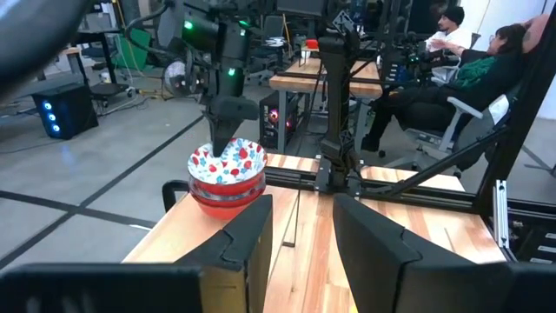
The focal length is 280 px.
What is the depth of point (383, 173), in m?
0.88
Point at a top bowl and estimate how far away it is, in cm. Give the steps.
Position in the image: (232, 169)
Opposite edges: (188, 170), (266, 155)
Span in pixels = sqrt((266 - 188)^2 + (170 - 155)^2) = 79 px
Physical span ≈ 12.9 cm
Distance = focal length * physical span / span in pixels = 280 * 12.9 / 79 = 45.7 cm
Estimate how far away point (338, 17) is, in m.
0.52
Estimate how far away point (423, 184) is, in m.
0.82
